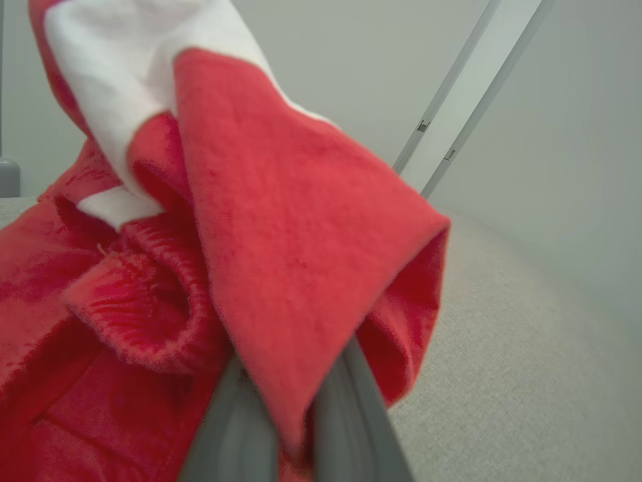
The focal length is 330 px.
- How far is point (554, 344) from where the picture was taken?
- Point (554, 344) sits about 41.7 centimetres away.
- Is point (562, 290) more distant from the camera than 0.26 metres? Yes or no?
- Yes
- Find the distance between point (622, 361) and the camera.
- It's roughly 47.3 centimetres from the lens.
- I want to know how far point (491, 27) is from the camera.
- It's 89.5 centimetres away.
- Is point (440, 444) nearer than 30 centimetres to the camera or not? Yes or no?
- Yes
